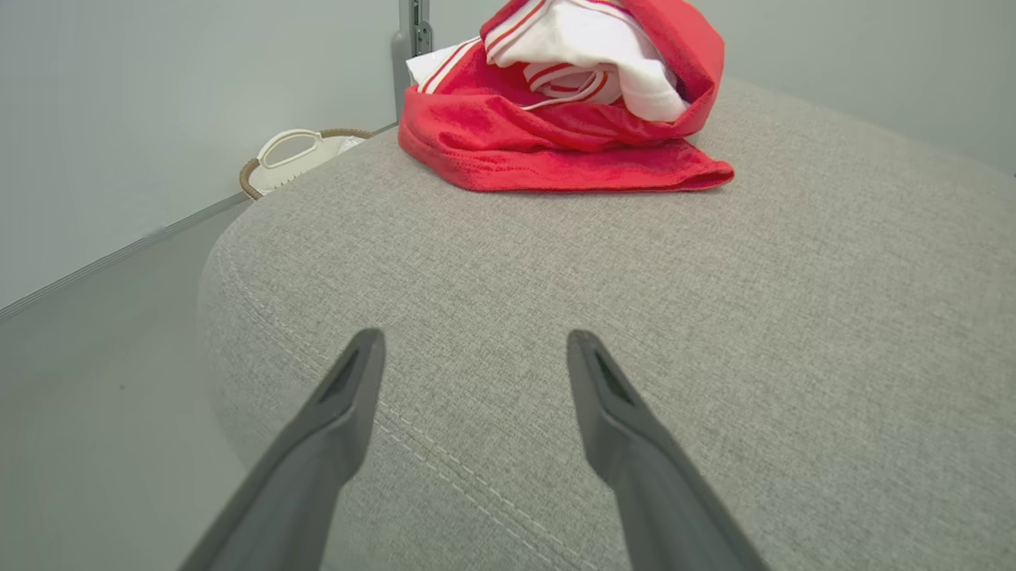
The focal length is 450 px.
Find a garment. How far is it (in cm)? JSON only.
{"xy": [510, 133], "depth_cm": 26.5}
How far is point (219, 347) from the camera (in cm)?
23.1
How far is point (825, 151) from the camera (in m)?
0.30
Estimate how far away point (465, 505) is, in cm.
17.1
